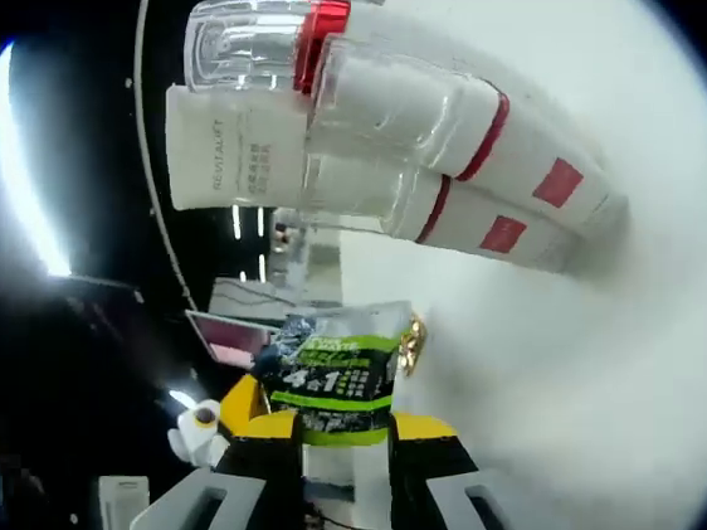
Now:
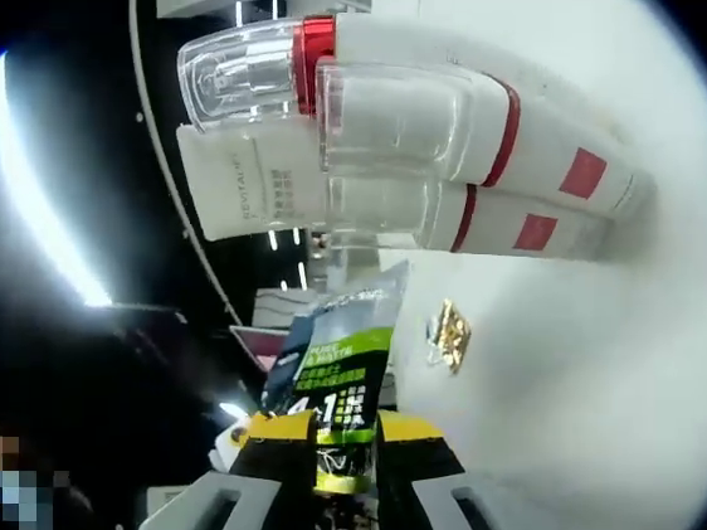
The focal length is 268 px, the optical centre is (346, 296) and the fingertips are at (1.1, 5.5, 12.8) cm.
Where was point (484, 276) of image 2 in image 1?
[447, 276]
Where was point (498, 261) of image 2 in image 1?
[463, 262]
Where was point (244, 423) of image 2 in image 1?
[194, 413]
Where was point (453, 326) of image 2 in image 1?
[409, 329]
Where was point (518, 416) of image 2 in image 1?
[473, 422]
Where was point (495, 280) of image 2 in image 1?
[457, 281]
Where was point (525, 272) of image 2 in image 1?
[488, 276]
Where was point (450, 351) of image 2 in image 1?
[405, 353]
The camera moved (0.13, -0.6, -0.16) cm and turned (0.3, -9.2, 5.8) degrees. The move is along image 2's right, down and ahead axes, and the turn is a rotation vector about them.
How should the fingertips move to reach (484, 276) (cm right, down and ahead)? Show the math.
Same point in image 1: (447, 276)
Lens distortion: too large to triangulate
Depth ≈ 19.8 cm
Right of the camera ≈ 11.4 cm
Down from the camera ≈ -1.6 cm
Offset = (right, down, depth) - fingertips = (11.4, -1.6, 19.8) - (1.1, 5.5, 12.8) = (10.3, -7.1, 7.0) cm
Between the fingers? no
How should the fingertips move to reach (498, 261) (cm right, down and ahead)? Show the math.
Same point in image 1: (463, 262)
Lens distortion: too large to triangulate
Depth ≈ 17.5 cm
Right of the camera ≈ 11.3 cm
Down from the camera ≈ -2.6 cm
Offset = (right, down, depth) - fingertips = (11.3, -2.6, 17.5) - (1.1, 5.5, 12.8) = (10.2, -8.1, 4.7) cm
Between the fingers? no
